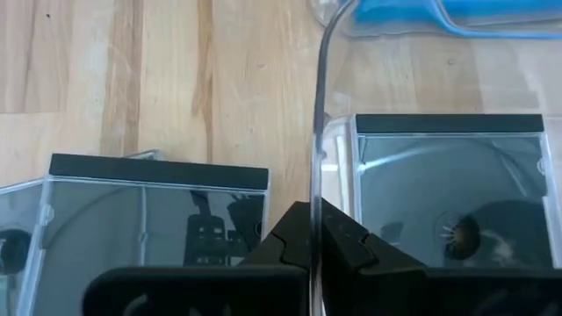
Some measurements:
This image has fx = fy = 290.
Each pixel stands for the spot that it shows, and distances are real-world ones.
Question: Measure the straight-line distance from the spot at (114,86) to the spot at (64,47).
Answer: about 41 mm

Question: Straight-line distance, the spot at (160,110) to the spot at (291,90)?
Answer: about 84 mm

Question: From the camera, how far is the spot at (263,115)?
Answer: about 182 mm

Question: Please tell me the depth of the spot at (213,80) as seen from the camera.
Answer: about 182 mm

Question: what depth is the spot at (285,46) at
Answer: about 186 mm

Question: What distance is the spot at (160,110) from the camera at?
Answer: about 178 mm

